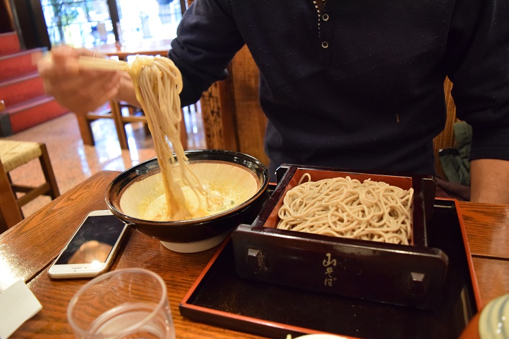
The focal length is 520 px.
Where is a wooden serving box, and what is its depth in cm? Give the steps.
Location: (345, 255)
Opposite edges: (231, 237), (447, 263)
Apparent size = sqrt((447 - 231)^2 + (263 - 237)^2) = 218 px
Actual size: about 19.5 cm
Distance = focal length * actual size / apparent size = 520 * 19.5 / 218 = 46.5 cm
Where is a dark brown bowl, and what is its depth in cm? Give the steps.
Location: (193, 227)
Opposite edges: (113, 212), (262, 194)
Apparent size = sqrt((262 - 113)^2 + (212 - 194)^2) = 150 px
Actual size: about 15.5 cm
Distance = focal length * actual size / apparent size = 520 * 15.5 / 150 = 53.7 cm
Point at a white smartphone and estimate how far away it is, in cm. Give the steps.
Location: (90, 247)
Opposite edges: (53, 278), (119, 219)
Apparent size = sqrt((119 - 53)^2 + (278 - 219)^2) = 89 px
Actual size: about 9.5 cm
Distance = focal length * actual size / apparent size = 520 * 9.5 / 89 = 55.5 cm
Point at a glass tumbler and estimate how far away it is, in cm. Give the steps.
Location: (122, 306)
Opposite edges: (67, 310), (169, 305)
Apparent size = sqrt((169 - 67)^2 + (310 - 305)^2) = 102 px
Actual size: about 8.8 cm
Distance = focal length * actual size / apparent size = 520 * 8.8 / 102 = 44.9 cm
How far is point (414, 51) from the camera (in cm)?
67.3
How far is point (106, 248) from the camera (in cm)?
55.7
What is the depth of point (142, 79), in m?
0.578
